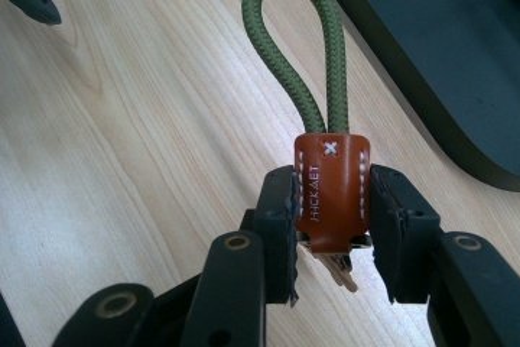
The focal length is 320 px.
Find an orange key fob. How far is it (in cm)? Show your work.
Location: (332, 155)
Opposite edges: (332, 133), (332, 253)
Size in pixels = 253 - 133 = 120 px
True size ≈ 3.7 cm
Depth = focal length * true size / size in pixels = 320 * 3.7 / 120 = 9.9 cm
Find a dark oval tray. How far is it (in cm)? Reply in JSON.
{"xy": [499, 64], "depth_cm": 24.9}
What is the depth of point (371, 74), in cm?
23.5
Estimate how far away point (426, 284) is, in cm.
7.8
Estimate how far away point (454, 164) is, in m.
0.228
